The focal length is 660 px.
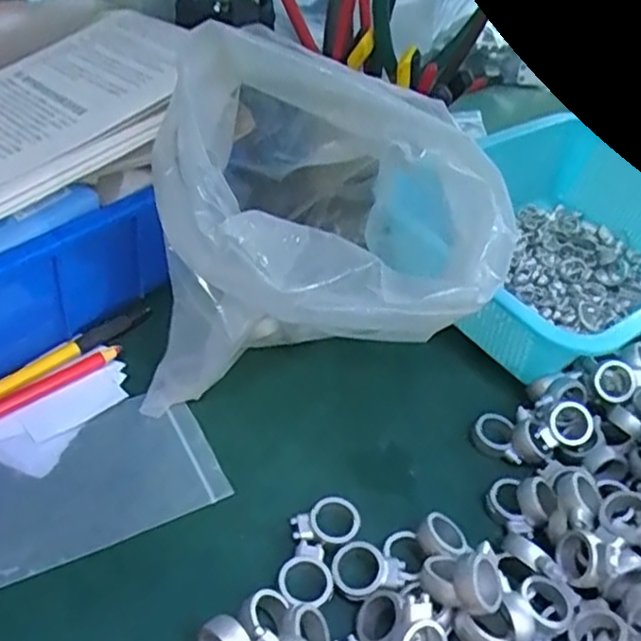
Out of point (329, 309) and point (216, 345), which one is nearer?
point (329, 309)

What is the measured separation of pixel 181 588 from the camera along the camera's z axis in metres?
0.303

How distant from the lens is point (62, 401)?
1.212ft

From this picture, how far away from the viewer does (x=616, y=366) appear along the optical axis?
407 mm

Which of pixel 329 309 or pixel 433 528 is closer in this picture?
pixel 329 309

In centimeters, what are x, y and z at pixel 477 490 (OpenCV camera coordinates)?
(8.9, 9.6, 37.2)

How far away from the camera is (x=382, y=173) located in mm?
383

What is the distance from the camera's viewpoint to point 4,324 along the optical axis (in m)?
0.387

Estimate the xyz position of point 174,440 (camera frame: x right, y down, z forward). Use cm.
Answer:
(-8.0, 6.6, 36.1)

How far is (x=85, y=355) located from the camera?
0.388 m

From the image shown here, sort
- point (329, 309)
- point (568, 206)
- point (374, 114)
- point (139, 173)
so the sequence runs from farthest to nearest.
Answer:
point (568, 206) → point (139, 173) → point (374, 114) → point (329, 309)

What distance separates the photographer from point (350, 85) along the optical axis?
30.8 cm

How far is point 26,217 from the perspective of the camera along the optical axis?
329mm

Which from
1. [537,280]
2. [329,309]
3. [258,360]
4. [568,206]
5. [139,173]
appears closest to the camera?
[329,309]

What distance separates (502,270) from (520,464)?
132mm

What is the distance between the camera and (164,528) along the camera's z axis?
1.072 ft

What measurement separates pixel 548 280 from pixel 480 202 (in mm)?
201

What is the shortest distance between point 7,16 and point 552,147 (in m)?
0.412

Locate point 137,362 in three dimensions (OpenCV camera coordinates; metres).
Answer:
(-0.110, 0.025, 0.394)

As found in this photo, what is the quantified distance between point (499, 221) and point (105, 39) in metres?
0.260

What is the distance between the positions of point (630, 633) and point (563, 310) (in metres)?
0.232

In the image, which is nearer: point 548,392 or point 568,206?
point 548,392
